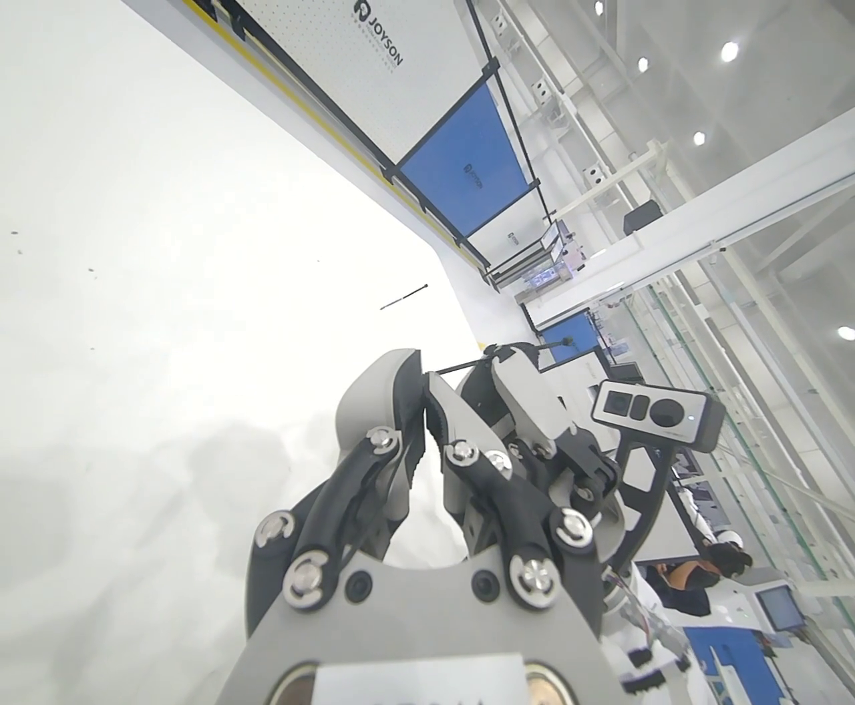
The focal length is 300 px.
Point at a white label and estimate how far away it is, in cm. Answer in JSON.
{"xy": [473, 679], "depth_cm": 4.8}
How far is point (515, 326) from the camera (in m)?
3.10
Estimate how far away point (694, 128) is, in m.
3.20
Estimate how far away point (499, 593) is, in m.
0.06
